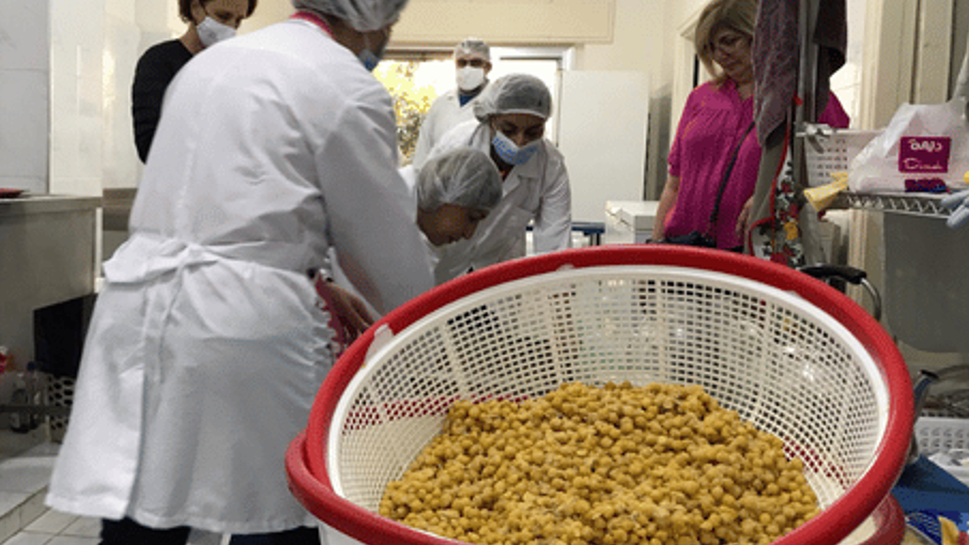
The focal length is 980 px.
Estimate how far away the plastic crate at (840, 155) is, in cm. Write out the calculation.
Edges: (802, 132), (880, 132)
Physical size: about 12.6 cm
Size in the image = 880 - 802 = 78 px
Depth = focal length * physical size / size in the image = 980 * 12.6 / 78 = 158.3 cm
